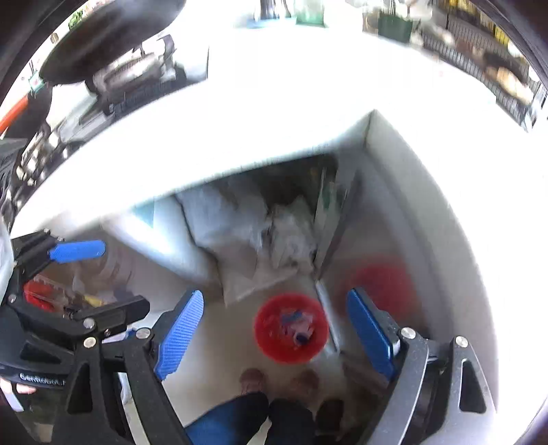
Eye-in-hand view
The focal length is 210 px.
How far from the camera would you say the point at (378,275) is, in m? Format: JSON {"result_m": 0.230}
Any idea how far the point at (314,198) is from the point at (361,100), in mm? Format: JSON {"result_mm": 359}
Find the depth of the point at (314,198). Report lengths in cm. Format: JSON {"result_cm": 48.5}
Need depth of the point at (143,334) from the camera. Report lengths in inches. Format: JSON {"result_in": 2.5}
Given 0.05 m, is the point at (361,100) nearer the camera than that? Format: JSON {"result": false}
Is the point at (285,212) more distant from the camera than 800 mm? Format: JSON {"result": false}
